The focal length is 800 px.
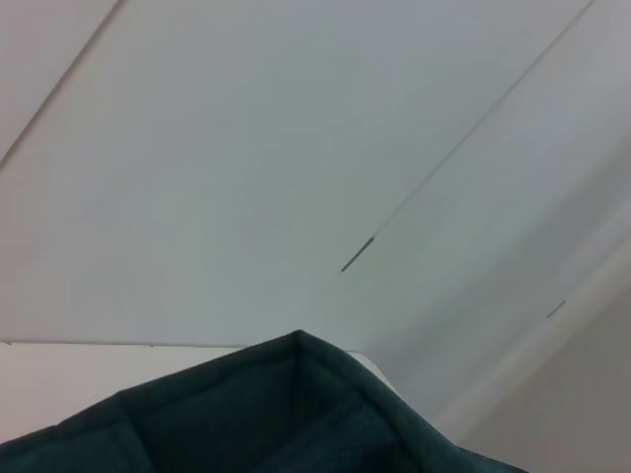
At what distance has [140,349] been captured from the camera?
1.968 feet

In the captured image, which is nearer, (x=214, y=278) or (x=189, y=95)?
(x=189, y=95)

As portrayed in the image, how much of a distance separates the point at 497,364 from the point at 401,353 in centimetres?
47.0

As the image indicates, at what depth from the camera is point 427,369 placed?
3.834 ft

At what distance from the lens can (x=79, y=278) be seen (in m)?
0.495

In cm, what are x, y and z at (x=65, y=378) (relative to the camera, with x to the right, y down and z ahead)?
(-16.0, 9.1, 51.5)

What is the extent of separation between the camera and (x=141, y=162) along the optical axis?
0.451 meters

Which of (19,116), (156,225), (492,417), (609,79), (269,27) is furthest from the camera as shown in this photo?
(492,417)

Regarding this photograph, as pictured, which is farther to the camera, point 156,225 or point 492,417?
point 492,417

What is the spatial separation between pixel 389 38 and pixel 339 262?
0.826 feet

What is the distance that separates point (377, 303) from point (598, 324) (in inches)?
40.12

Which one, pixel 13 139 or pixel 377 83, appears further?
pixel 377 83

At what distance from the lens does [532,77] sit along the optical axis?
67.1 cm

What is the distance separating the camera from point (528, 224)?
957mm

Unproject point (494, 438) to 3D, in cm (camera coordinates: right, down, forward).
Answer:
(39.5, 44.6, 177.1)

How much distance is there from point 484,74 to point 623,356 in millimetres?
1241

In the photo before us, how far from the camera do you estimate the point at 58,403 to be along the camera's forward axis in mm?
494

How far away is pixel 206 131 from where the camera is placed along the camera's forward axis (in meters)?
0.464

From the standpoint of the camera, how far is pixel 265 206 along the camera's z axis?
0.564 metres

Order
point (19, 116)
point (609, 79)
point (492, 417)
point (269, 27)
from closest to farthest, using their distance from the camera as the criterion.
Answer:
1. point (19, 116)
2. point (269, 27)
3. point (609, 79)
4. point (492, 417)

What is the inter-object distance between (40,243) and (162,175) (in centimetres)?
7.8

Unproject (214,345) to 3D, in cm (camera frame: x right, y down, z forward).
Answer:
(-8.6, 9.3, 68.0)

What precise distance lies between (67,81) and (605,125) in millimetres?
645
